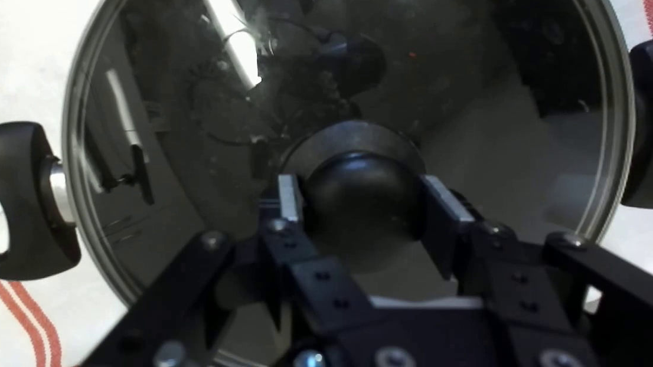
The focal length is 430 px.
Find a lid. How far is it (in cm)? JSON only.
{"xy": [260, 41], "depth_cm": 19.1}
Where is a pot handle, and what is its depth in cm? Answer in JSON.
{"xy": [3, 153], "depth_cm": 20.8}
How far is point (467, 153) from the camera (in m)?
0.202
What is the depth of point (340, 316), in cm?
8.5
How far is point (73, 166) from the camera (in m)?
0.205
